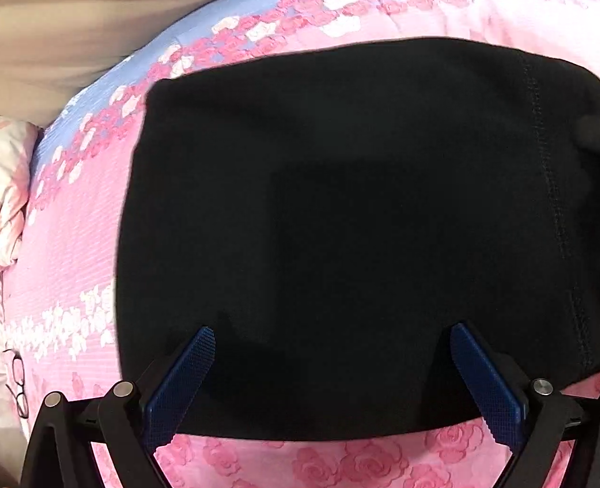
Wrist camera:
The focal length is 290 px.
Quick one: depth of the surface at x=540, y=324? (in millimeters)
108 millimeters
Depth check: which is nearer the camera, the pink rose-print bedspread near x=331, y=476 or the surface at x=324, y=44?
the pink rose-print bedspread near x=331, y=476
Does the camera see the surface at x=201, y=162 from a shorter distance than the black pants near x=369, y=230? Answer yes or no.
no
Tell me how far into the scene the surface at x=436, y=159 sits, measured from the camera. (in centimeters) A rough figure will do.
14 centimeters
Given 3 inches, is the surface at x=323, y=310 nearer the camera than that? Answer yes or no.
no
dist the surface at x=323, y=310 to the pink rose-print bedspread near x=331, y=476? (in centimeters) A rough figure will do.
11 centimeters
